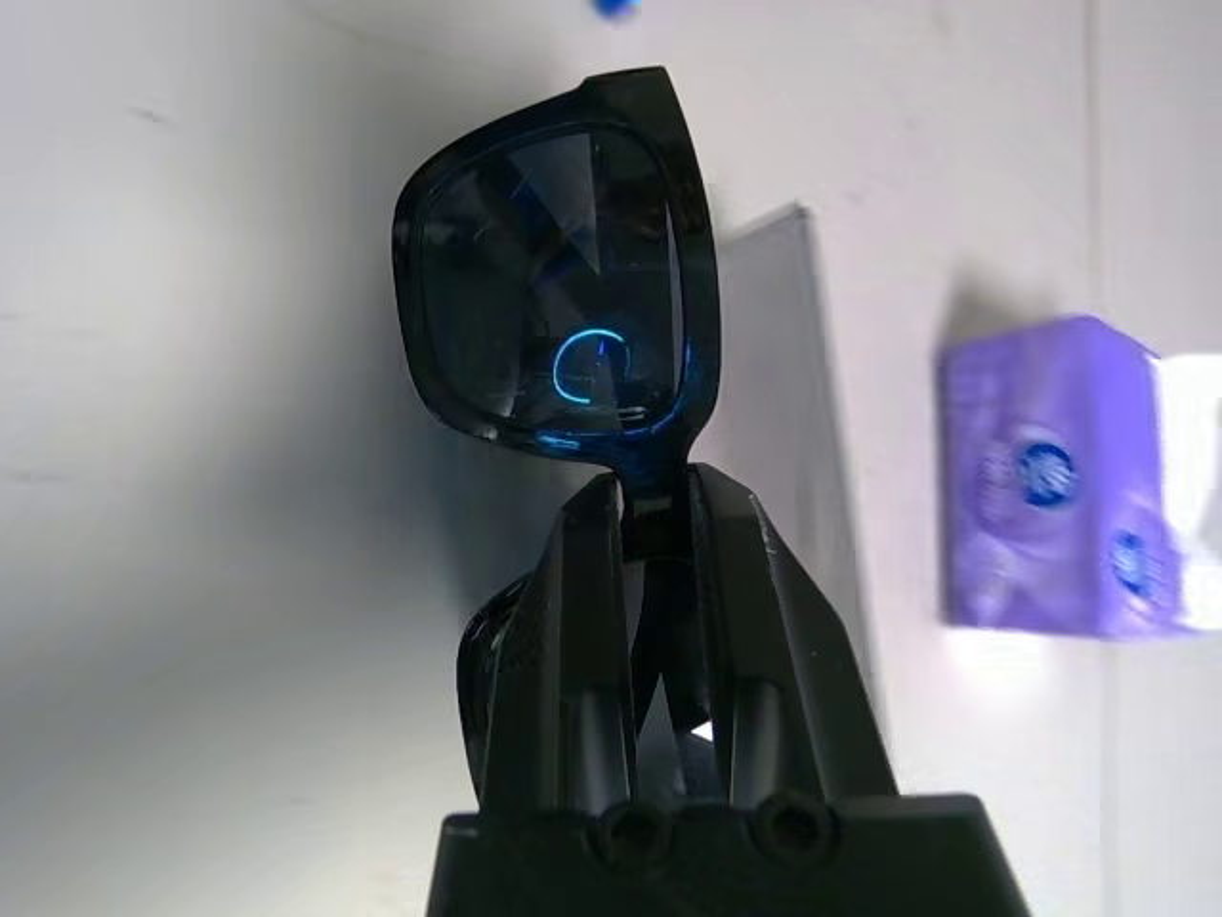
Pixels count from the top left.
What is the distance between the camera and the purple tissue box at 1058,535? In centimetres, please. 27.5
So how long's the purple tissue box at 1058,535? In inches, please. 4.5
